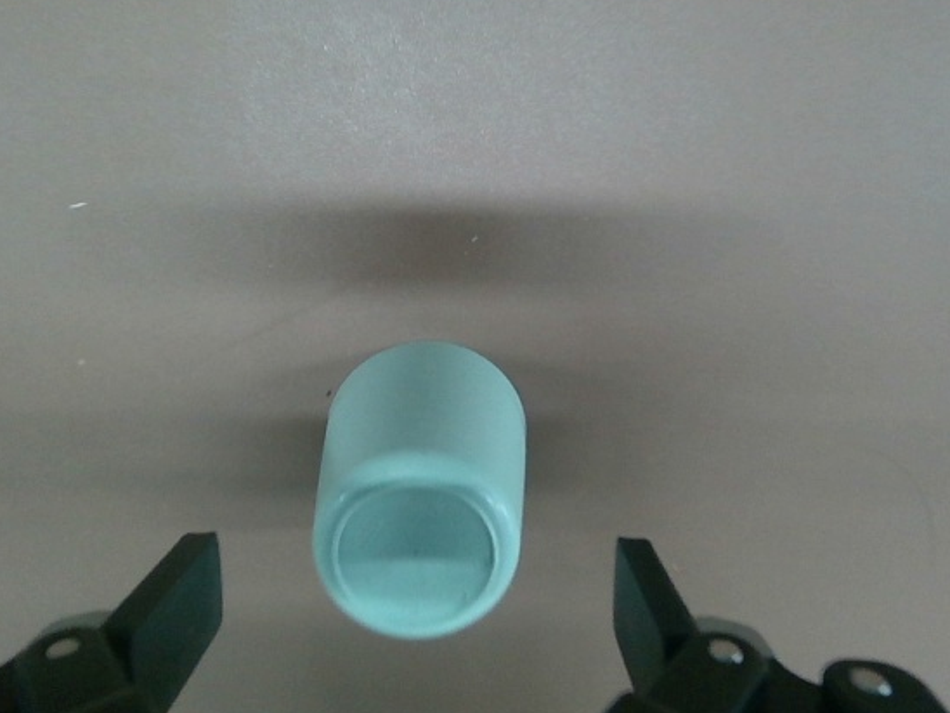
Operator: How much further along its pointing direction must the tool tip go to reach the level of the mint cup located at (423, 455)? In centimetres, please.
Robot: 1.8 centimetres
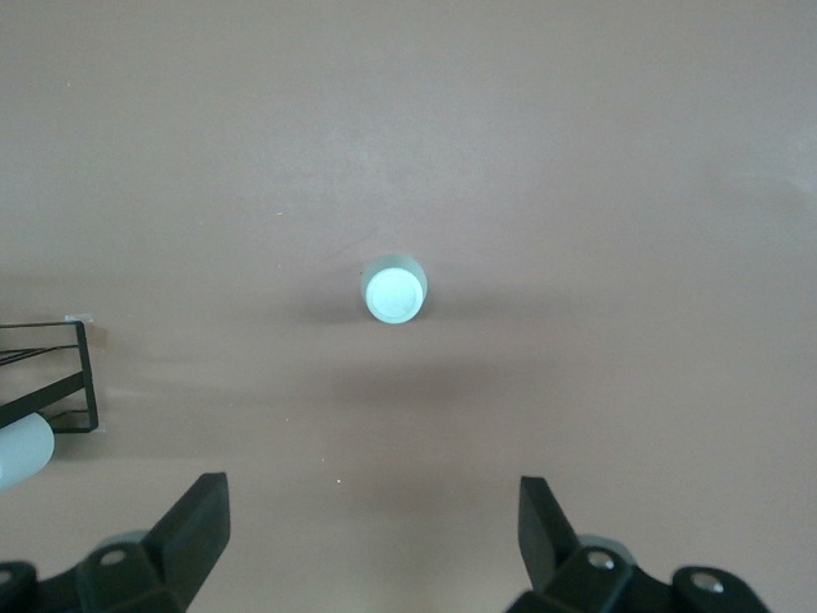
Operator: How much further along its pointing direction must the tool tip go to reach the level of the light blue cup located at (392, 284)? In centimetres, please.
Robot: 32.8 centimetres
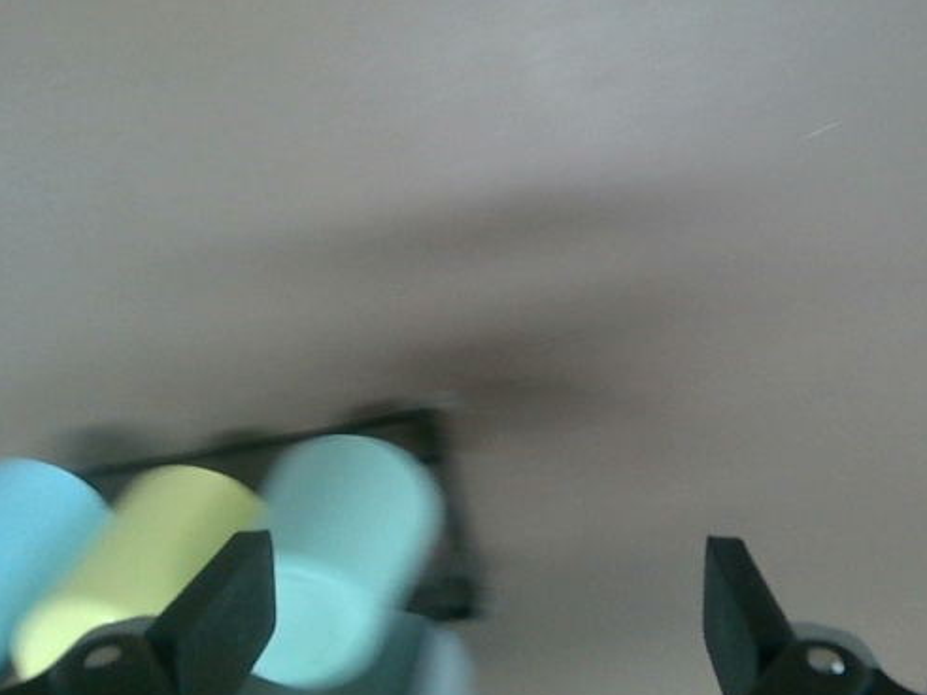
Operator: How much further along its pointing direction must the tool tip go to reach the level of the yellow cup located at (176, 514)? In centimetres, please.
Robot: 14.8 centimetres
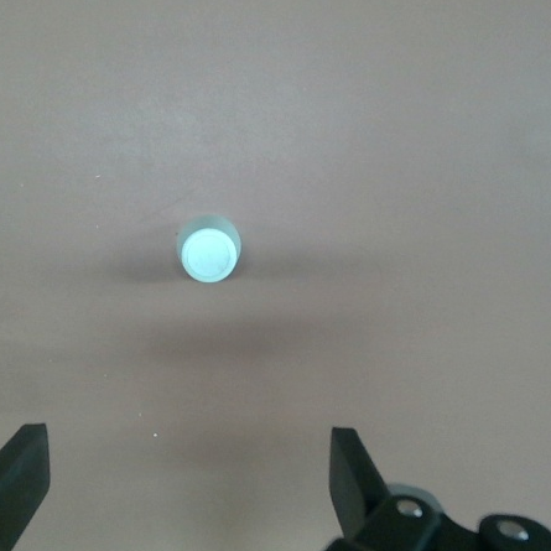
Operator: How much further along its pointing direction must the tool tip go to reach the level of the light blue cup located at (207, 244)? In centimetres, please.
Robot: 32.8 centimetres
